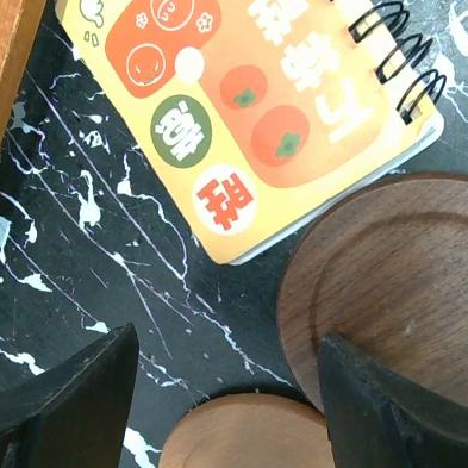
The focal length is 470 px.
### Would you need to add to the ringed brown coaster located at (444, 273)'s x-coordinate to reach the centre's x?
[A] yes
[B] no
B

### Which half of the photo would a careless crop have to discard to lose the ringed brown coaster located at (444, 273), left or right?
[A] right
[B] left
A

